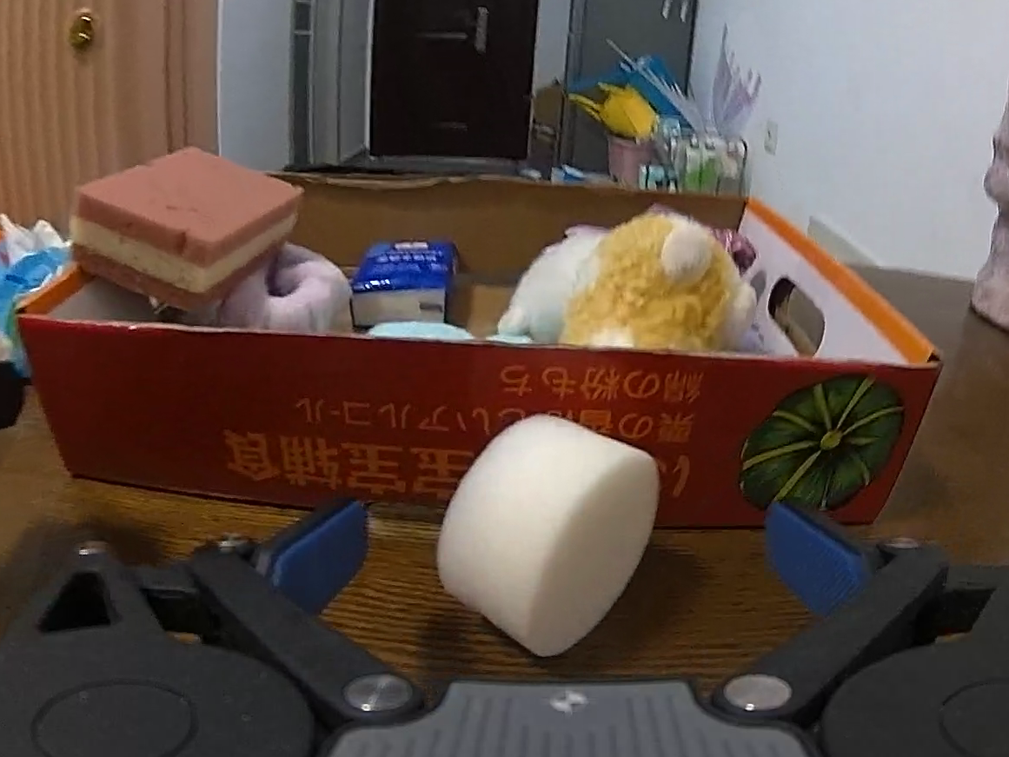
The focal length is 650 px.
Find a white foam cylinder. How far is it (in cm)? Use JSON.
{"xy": [547, 531], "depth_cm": 14.1}
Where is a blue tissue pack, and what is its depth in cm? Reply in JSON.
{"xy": [405, 280], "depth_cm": 34.1}
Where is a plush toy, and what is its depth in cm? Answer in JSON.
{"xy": [639, 289], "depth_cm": 22.2}
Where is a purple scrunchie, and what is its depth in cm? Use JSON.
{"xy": [299, 289], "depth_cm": 25.0}
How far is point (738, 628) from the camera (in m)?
0.183
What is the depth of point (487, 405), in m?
0.190
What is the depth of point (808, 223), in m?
1.469
